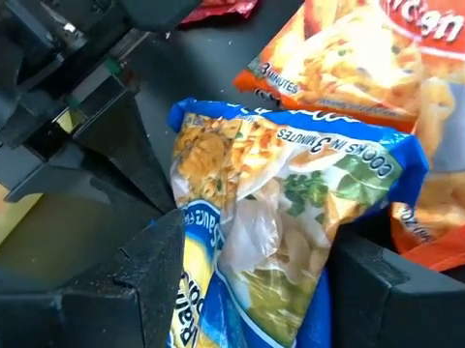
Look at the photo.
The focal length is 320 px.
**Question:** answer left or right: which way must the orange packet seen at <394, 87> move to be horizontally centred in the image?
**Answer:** left

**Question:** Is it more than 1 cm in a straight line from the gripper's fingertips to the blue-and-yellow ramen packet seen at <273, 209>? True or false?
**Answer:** true

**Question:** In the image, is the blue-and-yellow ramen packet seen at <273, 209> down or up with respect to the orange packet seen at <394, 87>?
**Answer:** down

